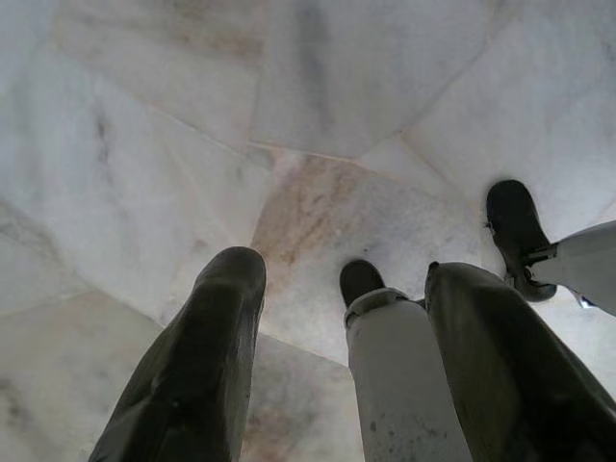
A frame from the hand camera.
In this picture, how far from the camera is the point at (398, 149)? ~62.3 centimetres
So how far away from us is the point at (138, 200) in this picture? ~64.9 centimetres
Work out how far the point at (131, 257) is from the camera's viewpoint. ~66.1 centimetres
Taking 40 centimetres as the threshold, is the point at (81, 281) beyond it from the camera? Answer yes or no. yes
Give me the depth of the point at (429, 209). ~64.5 centimetres
